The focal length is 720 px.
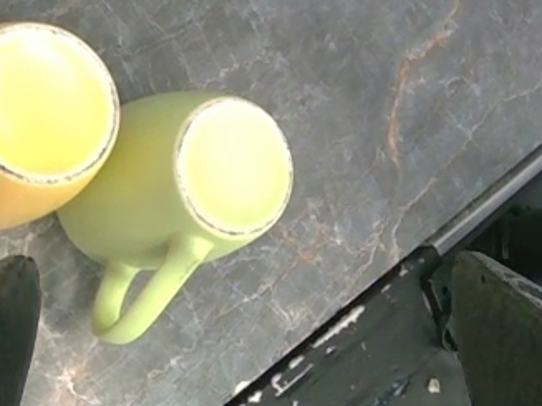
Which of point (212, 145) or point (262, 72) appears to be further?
point (262, 72)

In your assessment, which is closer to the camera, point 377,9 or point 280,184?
point 280,184

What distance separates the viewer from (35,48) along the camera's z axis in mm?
241

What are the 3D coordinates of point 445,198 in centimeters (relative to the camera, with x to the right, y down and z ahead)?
(12.3, -0.4, 51.1)

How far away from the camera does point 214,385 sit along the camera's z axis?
0.390 meters

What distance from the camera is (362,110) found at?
469mm

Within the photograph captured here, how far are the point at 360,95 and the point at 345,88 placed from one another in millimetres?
13

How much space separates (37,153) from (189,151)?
0.059 meters

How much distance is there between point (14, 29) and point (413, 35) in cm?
33.0

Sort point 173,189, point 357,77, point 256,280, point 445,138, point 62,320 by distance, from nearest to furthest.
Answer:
point 173,189, point 62,320, point 256,280, point 357,77, point 445,138

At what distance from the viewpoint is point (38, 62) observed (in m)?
0.241

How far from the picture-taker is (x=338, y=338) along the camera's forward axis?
442mm

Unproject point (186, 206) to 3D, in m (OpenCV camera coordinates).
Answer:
(-0.032, 0.001, 0.272)

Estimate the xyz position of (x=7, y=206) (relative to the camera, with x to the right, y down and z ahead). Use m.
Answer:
(-0.094, 0.001, 0.253)

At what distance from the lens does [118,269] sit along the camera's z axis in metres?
0.331

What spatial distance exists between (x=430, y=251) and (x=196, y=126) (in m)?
0.267

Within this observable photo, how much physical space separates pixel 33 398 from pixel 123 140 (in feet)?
0.440

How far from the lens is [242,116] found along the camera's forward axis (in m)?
0.289

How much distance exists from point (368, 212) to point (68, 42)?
0.864 feet

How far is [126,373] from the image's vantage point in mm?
361

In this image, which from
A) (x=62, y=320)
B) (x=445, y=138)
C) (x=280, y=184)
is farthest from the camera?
(x=445, y=138)

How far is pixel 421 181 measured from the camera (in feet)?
1.633

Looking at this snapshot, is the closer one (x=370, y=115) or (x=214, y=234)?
(x=214, y=234)
